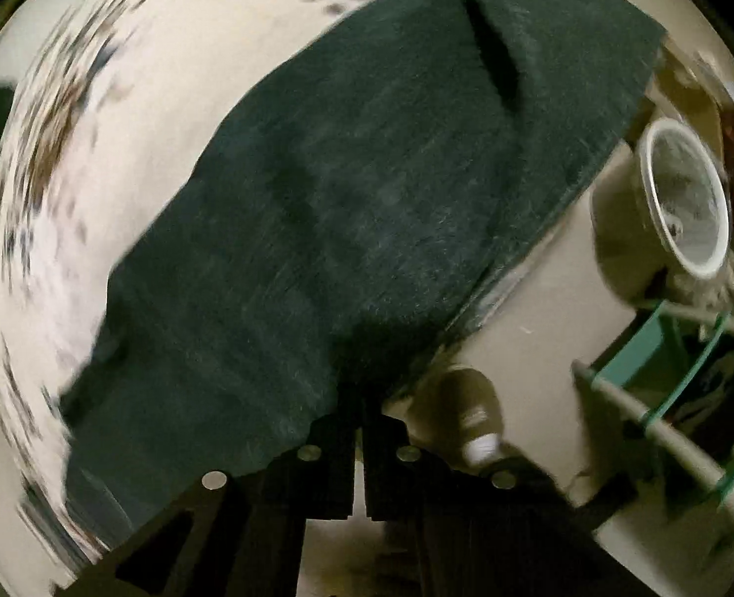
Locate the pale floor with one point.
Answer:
(533,335)

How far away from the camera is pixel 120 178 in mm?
174

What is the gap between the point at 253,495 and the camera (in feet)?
0.190

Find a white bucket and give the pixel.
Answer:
[686,196]

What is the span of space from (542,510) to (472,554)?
0.018m

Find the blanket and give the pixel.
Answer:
[153,142]

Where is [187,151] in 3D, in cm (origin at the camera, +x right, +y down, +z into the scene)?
(-12.3, -10.4, 16.6)

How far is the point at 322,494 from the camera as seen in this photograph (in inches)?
2.50

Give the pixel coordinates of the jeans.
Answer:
(360, 201)

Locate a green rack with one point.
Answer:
[657, 355]

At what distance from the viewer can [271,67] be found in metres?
0.151

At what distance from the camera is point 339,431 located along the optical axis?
91 millimetres

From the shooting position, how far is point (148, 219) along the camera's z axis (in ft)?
0.591

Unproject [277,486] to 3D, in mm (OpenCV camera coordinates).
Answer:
(-22, 45, 61)

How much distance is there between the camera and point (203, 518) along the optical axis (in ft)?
0.146

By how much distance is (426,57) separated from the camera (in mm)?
131
